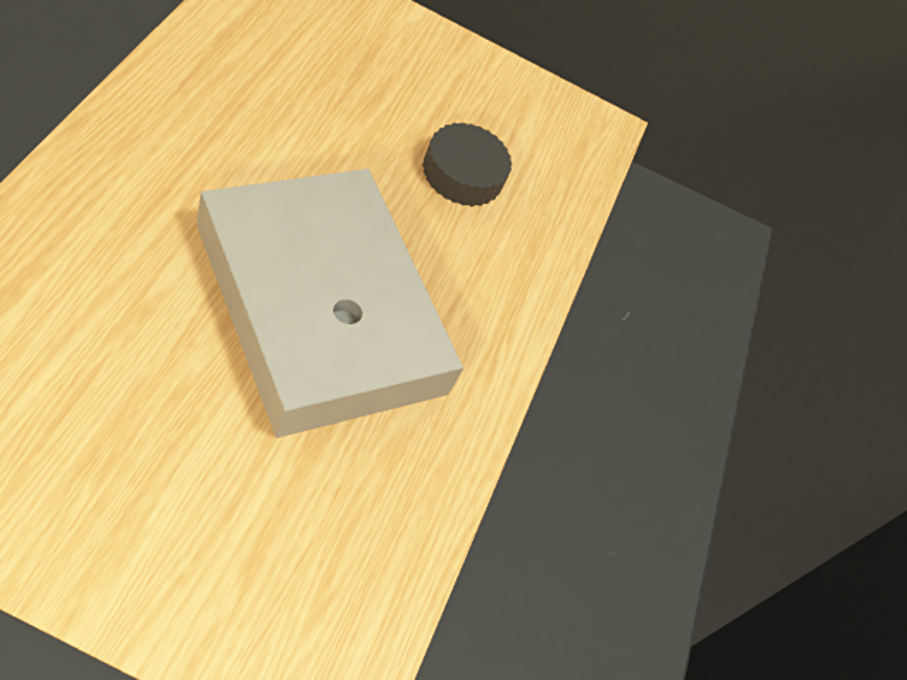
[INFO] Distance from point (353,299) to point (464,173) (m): 0.132
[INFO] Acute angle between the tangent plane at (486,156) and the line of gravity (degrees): 90
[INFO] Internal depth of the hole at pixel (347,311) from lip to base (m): 0.010
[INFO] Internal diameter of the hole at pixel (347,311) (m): 0.015
